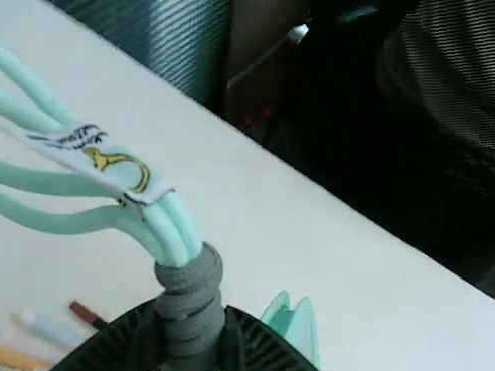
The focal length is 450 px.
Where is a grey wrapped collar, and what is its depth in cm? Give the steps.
Position in the image: (195, 276)
Edge pixels: (162, 318), (225, 314)
Span in pixels = sqrt((225 - 162)**2 + (318 - 314)**2) = 63 px
True span ~ 1.7 cm
Depth = focal length * true span / span in pixels = 450 * 1.7 / 63 = 12.1 cm
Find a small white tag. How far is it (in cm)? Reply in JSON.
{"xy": [92, 155], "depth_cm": 10.7}
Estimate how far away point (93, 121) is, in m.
0.52
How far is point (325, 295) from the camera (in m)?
0.44
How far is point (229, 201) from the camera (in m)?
0.48
